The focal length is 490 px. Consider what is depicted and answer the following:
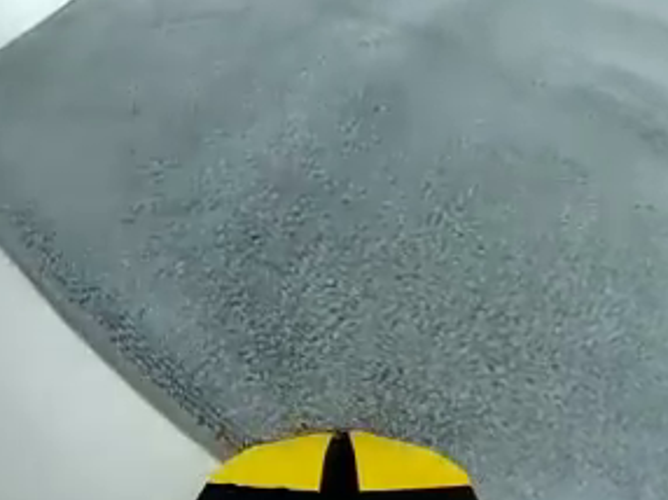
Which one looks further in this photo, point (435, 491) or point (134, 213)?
point (134, 213)

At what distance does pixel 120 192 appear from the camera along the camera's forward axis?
16.2cm

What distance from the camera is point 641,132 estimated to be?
165 mm

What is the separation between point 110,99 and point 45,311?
93mm

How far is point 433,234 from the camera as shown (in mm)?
149

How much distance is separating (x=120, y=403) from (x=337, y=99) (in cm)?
12.8

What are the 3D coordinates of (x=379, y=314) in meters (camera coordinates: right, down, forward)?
(0.013, 0.018, 0.139)

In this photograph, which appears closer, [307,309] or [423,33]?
[307,309]

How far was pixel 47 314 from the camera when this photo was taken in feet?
0.47

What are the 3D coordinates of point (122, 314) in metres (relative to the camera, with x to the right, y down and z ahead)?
(-0.065, 0.021, 0.143)

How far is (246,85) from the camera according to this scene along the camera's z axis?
0.18m

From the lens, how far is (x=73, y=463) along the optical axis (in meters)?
0.12

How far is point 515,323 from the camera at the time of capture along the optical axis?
0.14m

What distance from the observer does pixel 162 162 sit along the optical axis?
0.548ft

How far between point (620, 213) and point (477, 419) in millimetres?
86

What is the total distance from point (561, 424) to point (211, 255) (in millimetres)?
115

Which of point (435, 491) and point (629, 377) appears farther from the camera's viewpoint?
point (629, 377)

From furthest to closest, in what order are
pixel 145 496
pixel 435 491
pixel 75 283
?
1. pixel 75 283
2. pixel 145 496
3. pixel 435 491

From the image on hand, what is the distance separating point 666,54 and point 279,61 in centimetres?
18.8

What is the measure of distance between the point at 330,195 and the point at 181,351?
2.64 inches

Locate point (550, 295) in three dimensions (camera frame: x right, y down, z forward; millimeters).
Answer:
(65, 14, 138)

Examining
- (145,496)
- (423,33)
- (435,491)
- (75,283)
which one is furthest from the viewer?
(423,33)

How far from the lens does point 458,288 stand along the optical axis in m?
0.14
